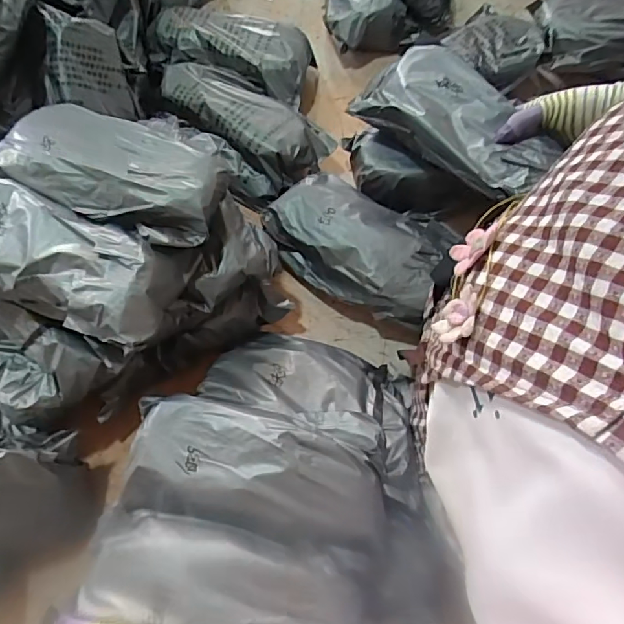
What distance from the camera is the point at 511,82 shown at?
0.774 m

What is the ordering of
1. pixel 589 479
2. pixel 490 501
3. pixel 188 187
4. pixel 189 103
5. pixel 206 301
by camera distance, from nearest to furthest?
1. pixel 589 479
2. pixel 490 501
3. pixel 188 187
4. pixel 206 301
5. pixel 189 103

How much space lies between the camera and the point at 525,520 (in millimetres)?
255

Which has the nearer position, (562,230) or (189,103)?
(562,230)

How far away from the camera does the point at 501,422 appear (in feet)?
0.924

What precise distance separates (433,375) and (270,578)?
0.255 meters

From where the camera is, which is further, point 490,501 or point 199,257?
point 199,257

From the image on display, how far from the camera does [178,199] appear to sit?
20.38 inches

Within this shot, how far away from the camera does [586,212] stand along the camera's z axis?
28.5 centimetres

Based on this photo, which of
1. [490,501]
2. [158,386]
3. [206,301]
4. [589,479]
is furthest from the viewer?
[158,386]

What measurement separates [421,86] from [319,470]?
0.469 meters

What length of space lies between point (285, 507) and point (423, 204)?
445 millimetres

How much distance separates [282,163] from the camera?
2.350ft

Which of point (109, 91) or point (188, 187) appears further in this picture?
point (109, 91)

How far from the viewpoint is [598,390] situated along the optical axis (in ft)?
0.759

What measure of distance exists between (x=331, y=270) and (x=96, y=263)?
0.289 m

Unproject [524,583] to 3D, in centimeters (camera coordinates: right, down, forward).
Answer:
(10.3, 13.1, 24.8)

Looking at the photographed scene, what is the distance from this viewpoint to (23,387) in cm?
55.7

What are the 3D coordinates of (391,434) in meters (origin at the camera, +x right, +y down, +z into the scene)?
(0.087, 0.134, 0.565)

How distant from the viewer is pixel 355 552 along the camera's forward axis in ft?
1.582

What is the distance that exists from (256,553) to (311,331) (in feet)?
0.977

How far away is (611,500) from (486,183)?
17.40 inches

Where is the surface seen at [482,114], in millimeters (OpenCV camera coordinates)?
(203, -234, 610)
